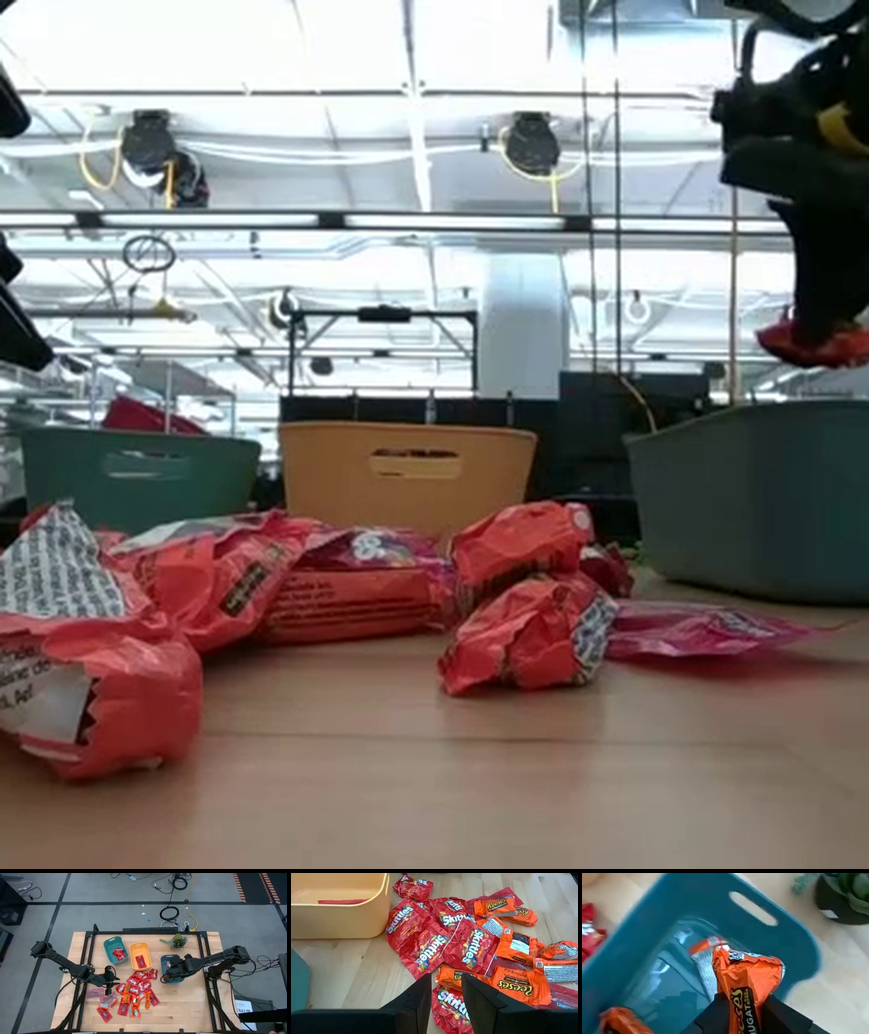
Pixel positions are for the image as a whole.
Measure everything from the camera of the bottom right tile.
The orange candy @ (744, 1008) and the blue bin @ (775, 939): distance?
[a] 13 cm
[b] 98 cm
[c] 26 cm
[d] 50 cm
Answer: a
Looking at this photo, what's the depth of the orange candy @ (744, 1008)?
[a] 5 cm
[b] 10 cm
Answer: b
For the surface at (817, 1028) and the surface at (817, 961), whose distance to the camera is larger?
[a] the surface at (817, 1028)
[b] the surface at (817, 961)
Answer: b
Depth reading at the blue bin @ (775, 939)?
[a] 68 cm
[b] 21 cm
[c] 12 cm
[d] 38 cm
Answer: b
